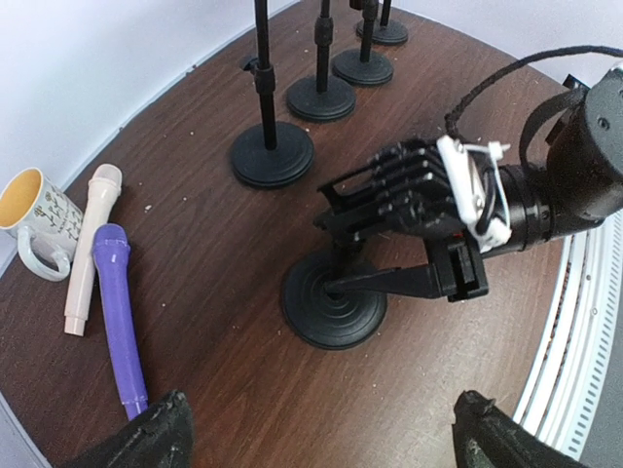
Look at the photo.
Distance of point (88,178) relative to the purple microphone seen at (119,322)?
10.8 inches.
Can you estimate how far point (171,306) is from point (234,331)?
3.2 inches.
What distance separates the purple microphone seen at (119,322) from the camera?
12.0 inches.
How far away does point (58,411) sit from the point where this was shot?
11.1 inches.
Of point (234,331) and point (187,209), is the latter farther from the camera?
Yes.
